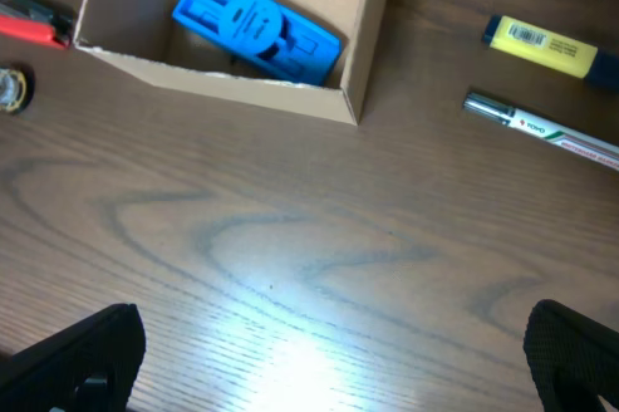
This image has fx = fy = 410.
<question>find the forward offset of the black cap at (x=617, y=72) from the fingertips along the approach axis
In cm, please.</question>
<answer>Roughly 23.8 centimetres.</answer>
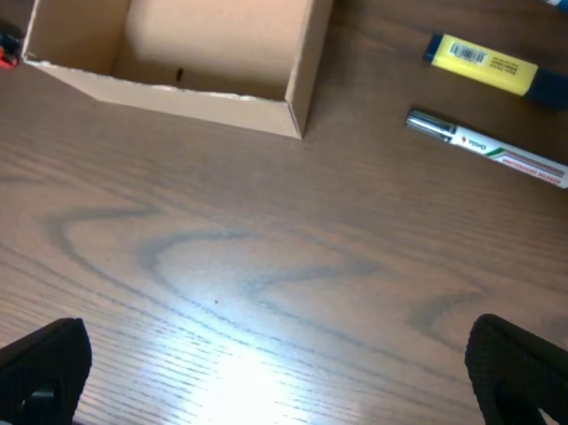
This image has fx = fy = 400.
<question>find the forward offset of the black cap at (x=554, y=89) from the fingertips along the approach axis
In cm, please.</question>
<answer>Roughly 23.9 centimetres.</answer>
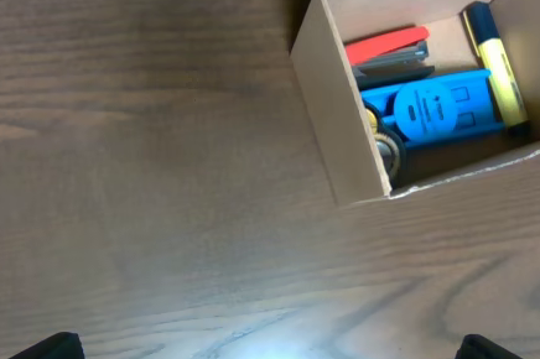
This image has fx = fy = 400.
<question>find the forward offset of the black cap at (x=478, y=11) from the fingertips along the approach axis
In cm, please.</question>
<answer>Roughly 31.1 centimetres.</answer>
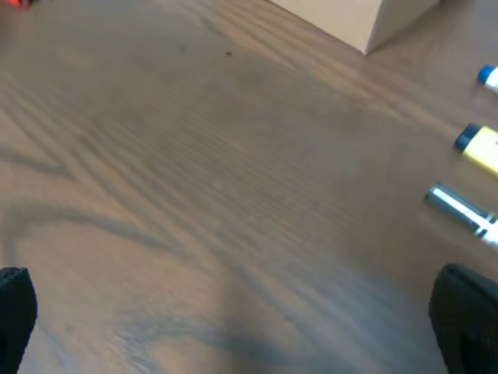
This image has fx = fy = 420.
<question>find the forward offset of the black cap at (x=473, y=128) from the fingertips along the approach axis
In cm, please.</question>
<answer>Roughly 19.8 centimetres.</answer>
